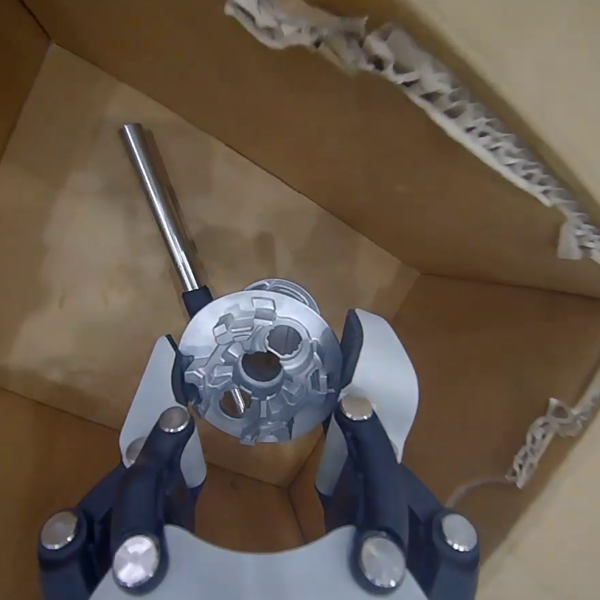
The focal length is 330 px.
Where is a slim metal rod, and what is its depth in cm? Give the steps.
Location: (134, 135)
Edges: (130, 123), (192, 289)
Size in pixels = √((192 - 130)² + (289 - 123)²) = 177 px
Real size ≈ 10.9 cm
Distance = focal length · real size / size in pixels = 330 · 10.9 / 177 = 20.3 cm
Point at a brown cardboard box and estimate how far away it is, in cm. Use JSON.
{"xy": [1, 340], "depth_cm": 22.3}
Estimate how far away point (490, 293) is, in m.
0.201
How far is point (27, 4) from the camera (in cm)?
15.3
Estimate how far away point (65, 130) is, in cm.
20.4
